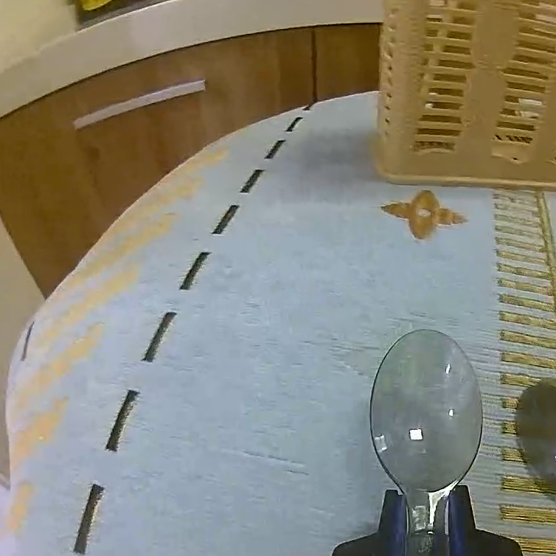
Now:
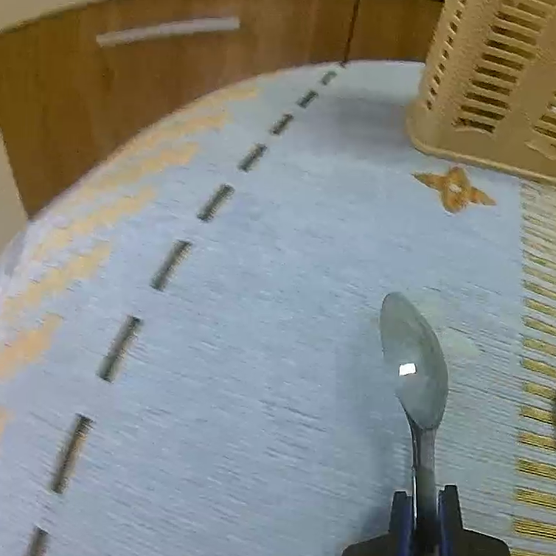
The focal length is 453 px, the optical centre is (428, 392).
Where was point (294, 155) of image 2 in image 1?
[265, 210]
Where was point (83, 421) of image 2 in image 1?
[95, 488]
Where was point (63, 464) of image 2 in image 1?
[82, 528]
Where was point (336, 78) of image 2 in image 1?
[302, 123]
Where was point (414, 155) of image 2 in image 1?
[381, 187]
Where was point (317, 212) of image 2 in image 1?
[289, 262]
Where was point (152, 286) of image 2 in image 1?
[143, 359]
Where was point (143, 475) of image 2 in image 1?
[151, 531]
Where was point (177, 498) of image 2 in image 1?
[181, 548]
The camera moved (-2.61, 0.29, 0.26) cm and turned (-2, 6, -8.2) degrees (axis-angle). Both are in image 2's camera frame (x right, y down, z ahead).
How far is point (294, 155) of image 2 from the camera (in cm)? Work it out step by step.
Match in image 1: (265, 210)
Lens distortion: too large to triangulate
Depth by eye ≈ 20.5 cm
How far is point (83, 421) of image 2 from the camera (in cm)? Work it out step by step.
Match in image 1: (95, 488)
Lens distortion: too large to triangulate
Depth by eye ≈ 11.6 cm
